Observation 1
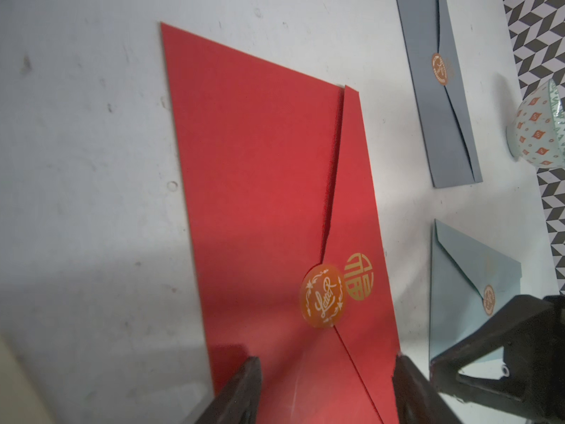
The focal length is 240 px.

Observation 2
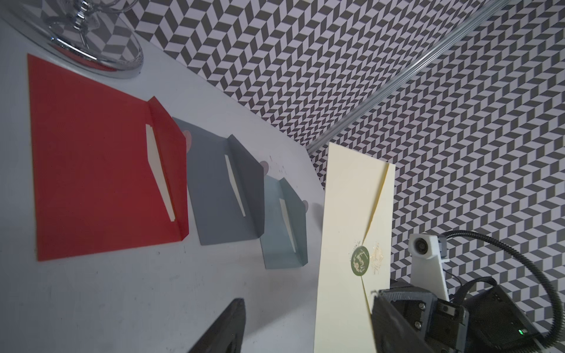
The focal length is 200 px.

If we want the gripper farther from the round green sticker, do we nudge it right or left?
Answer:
left
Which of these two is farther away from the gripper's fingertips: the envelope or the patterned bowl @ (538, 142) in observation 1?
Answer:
the patterned bowl
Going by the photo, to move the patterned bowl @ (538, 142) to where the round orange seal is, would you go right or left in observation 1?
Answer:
left
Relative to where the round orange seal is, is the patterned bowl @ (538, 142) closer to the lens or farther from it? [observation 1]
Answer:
farther
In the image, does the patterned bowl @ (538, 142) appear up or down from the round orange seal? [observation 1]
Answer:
up
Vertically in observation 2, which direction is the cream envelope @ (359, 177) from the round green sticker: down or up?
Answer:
up
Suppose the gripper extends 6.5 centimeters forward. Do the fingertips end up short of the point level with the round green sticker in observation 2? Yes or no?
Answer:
yes
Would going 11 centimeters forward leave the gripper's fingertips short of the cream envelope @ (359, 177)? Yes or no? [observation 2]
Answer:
yes
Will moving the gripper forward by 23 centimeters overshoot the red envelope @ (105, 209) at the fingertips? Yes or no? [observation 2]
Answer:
yes
